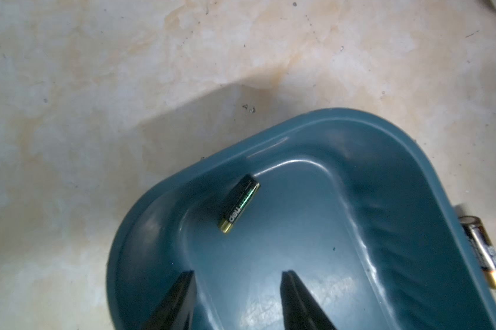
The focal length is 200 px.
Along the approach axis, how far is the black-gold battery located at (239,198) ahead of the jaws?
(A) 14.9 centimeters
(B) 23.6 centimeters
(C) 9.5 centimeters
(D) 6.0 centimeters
(D)
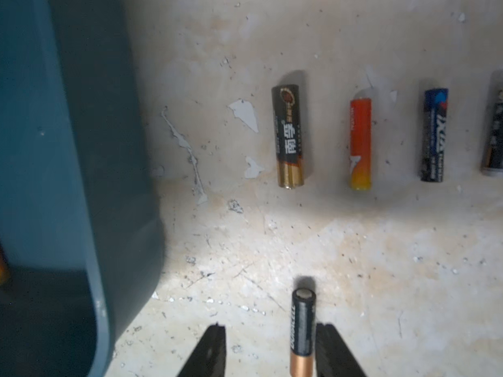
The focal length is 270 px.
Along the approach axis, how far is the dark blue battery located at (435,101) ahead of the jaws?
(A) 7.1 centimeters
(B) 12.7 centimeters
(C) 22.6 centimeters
(A)
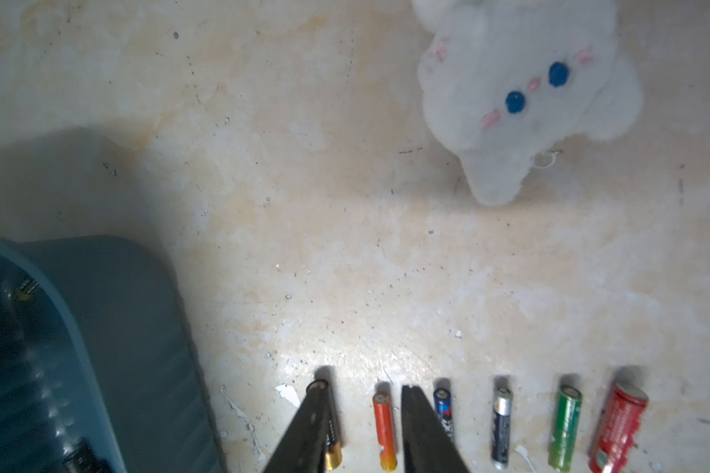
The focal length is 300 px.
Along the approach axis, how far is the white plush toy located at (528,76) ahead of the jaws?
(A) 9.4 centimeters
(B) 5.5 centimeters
(B)
